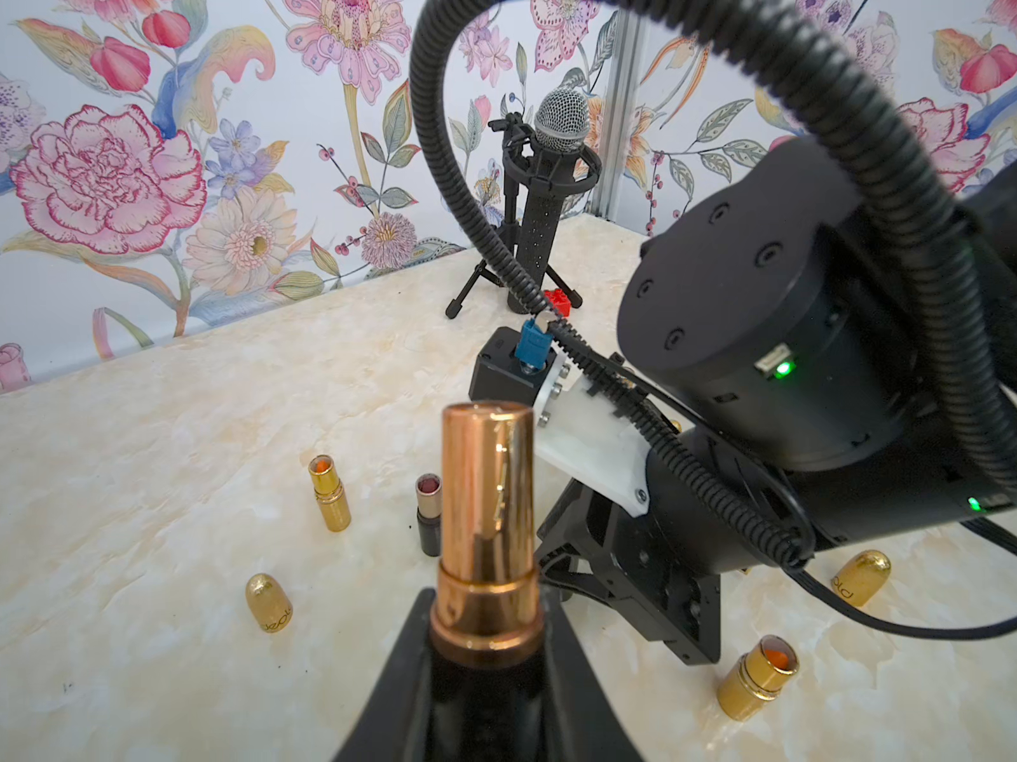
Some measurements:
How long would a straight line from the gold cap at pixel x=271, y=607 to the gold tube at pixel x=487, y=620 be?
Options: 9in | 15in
9in
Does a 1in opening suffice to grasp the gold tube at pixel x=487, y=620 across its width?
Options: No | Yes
Yes
